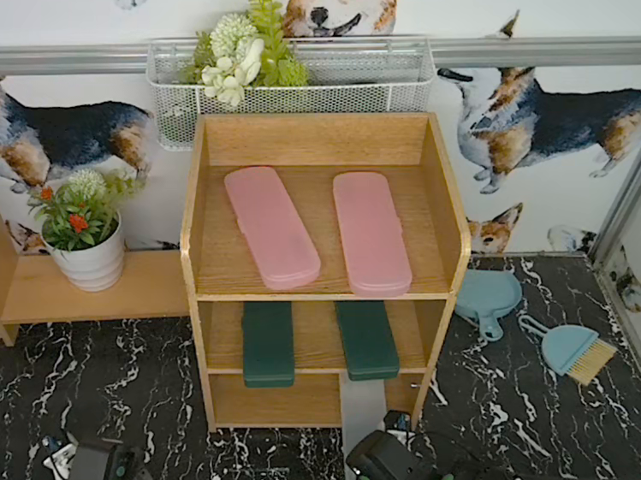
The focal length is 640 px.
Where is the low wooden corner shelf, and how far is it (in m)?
(21, 288), 1.117 m
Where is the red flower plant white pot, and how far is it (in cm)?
(82, 226), 99.4 cm
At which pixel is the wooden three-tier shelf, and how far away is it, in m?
(427, 206), 0.862 m
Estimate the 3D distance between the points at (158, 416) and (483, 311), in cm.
60.0
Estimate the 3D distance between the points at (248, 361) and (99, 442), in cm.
26.2
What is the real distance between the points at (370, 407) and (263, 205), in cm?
35.8
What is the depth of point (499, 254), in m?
1.285
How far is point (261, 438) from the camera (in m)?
0.997
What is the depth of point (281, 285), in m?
0.766
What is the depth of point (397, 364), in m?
0.859
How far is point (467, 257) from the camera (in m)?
0.712
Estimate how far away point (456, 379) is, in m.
1.074
